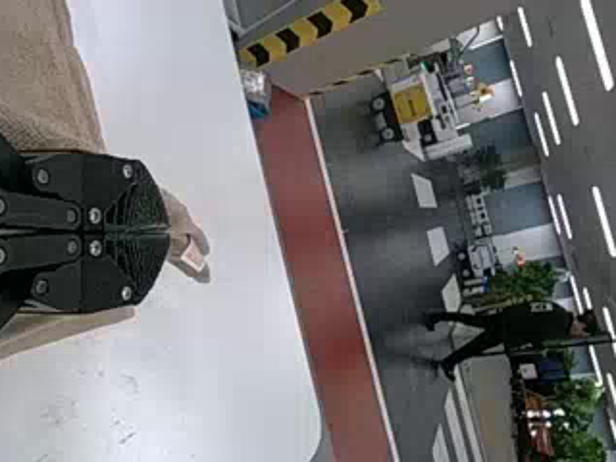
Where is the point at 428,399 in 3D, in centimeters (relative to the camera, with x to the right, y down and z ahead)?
(123.0, 172.1, 425.8)

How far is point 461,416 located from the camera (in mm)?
5323

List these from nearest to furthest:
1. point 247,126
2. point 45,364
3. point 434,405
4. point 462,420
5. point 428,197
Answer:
point 45,364, point 247,126, point 434,405, point 462,420, point 428,197

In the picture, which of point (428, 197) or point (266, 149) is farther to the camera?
point (428, 197)

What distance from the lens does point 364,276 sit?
354.5 cm

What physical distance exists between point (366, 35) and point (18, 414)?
7.957ft

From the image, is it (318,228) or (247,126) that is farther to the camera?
(318,228)

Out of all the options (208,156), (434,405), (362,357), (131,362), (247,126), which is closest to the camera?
(131,362)

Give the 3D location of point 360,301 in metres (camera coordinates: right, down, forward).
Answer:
(0.424, 0.561, 3.347)

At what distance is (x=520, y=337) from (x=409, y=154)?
125.68 inches

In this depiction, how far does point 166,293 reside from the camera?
1.162 feet

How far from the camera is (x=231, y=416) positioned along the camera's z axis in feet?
1.268

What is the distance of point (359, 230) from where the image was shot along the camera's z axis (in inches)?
145.43

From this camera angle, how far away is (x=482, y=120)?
39.534ft

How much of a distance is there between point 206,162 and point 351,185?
341.4 cm

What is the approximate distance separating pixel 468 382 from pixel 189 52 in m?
6.838

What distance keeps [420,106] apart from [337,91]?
116.6 centimetres

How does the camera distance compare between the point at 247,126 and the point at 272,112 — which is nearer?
the point at 247,126

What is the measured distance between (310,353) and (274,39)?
5.801 ft

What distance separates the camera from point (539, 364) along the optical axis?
11.635 metres

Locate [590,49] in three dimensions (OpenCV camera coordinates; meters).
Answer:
(3.837, -2.477, 5.614)

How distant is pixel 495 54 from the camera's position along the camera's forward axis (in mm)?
11095

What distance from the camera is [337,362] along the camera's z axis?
2728mm
